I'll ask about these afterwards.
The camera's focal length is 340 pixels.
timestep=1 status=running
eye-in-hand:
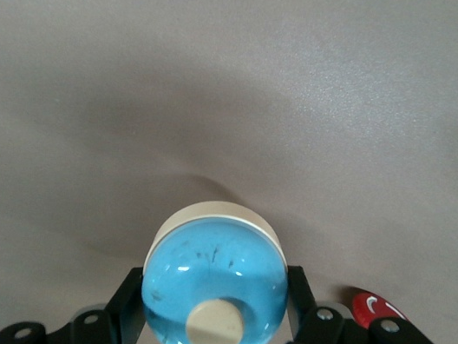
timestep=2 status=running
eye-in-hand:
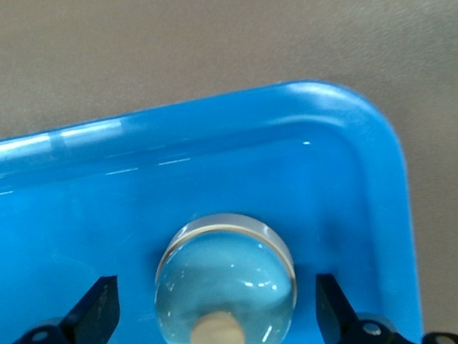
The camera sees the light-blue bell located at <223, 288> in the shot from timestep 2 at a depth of 13 centimetres.
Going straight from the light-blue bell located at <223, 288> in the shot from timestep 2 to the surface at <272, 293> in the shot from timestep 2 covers 2 centimetres.
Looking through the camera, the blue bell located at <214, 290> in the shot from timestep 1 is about 12 centimetres away.
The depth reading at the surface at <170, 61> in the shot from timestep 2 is 15 centimetres.
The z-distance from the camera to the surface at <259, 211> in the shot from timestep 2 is 15 centimetres.
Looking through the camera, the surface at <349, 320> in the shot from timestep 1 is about 12 centimetres away.
